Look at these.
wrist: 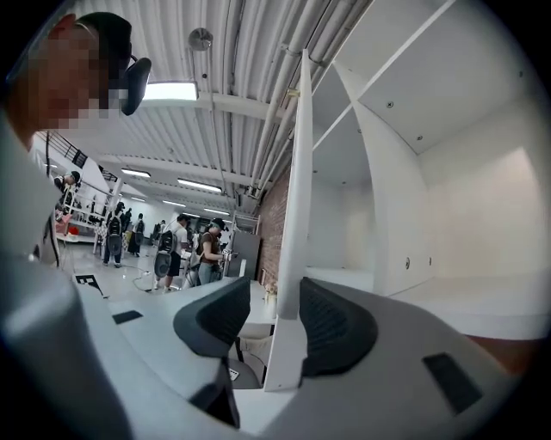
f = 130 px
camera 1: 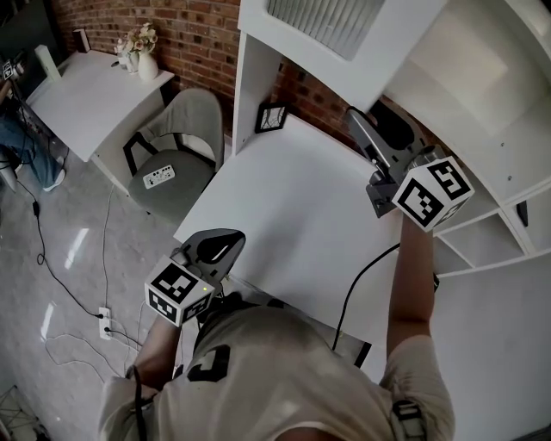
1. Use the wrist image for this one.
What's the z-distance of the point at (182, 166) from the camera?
Around 2.75 m.
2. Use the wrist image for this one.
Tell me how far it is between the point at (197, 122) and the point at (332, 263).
Close to 2.44 m.
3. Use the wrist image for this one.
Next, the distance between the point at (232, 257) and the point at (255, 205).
It comes to 1.95 m.
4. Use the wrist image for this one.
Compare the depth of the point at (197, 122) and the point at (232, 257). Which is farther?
Farther: the point at (232, 257)
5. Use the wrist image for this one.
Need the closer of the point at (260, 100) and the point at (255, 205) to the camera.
The point at (260, 100), I think.
